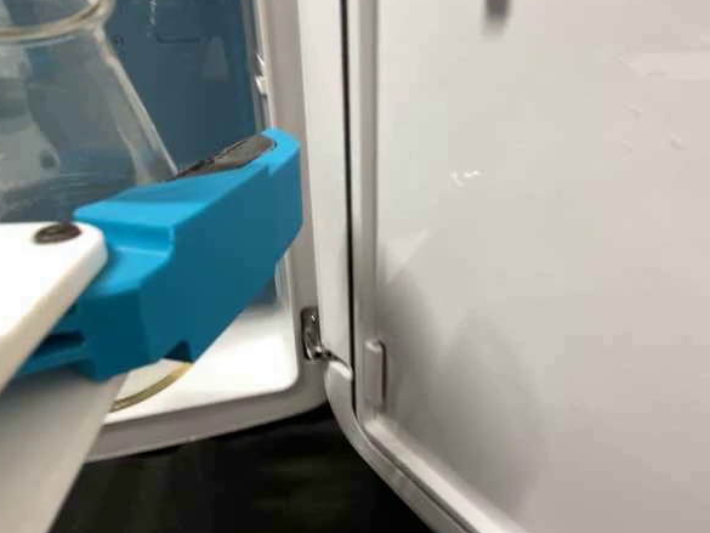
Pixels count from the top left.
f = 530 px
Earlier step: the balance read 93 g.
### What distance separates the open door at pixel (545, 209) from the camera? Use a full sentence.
The scene depth at the open door at pixel (545, 209) is 146 millimeters.

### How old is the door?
Can't tell from the photo.

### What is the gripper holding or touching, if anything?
It appears to be gripping a clear glass conical flask.

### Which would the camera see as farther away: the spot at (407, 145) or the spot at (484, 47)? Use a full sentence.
Seen from the camera, of the spot at (407, 145) and the spot at (484, 47) the further one is the spot at (407, 145).

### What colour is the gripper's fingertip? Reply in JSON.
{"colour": "blue"}

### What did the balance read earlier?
93 g

